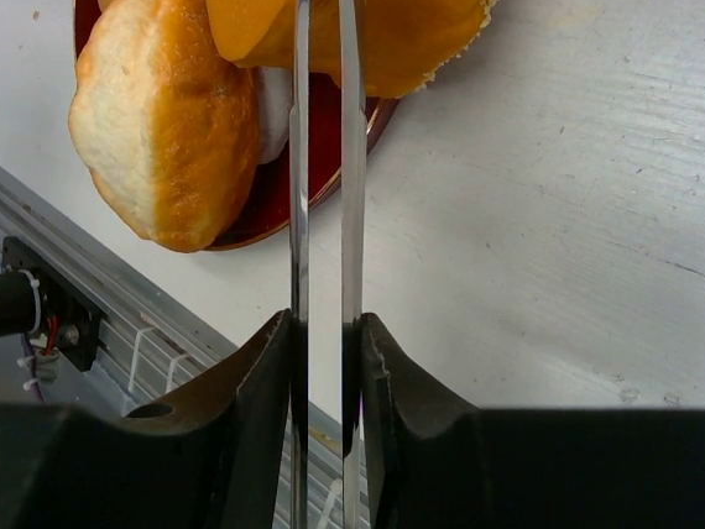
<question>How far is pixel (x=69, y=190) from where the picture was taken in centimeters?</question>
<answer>Approx. 45.5 cm.</answer>
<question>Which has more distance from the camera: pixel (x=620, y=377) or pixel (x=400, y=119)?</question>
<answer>Pixel (x=400, y=119).</answer>
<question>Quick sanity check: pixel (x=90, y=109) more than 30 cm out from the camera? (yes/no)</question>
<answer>No.</answer>
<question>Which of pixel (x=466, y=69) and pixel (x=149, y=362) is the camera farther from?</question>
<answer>Pixel (x=149, y=362).</answer>
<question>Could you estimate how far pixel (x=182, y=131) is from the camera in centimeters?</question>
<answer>Approx. 22.1 cm.</answer>
